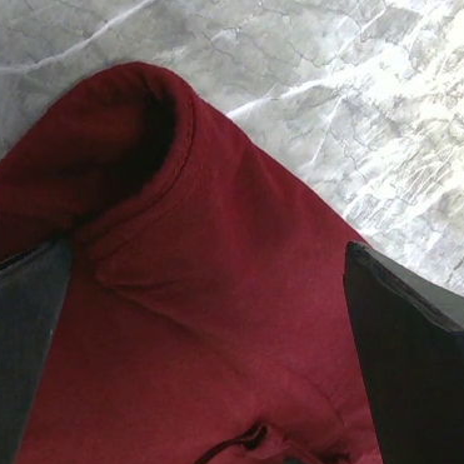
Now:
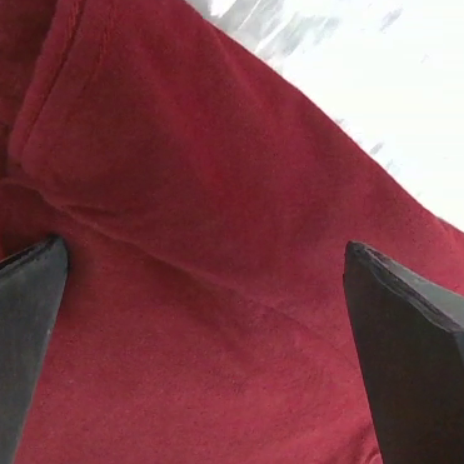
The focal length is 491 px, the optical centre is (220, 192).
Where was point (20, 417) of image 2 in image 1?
on the gripper
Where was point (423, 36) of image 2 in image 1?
[461, 40]
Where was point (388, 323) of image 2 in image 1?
on the gripper
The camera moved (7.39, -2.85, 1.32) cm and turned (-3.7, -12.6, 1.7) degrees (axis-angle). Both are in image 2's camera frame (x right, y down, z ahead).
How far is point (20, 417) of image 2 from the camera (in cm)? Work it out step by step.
Match in image 1: it moves with the camera, so can't triangulate
Depth by eye ~ 11.9 cm
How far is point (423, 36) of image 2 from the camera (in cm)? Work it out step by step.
Match in image 1: (461, 40)
Lens distortion: small
Corrected for the turn = (461, 40) rotated by (3.7, 12.6, -1.7) degrees = (617, -32)
Parallax in x = 617 - 423 = 194 px
Pixels from centre = 617 - 220 = 397 px
Depth = (focal length * move right - pixels from centre * move ahead) / parallax = (491 * 7.39 - 397 * 1.32) / 194 = (3628.49 - 524.04) / 194 = 3104.45 / 194 = 16.0 cm
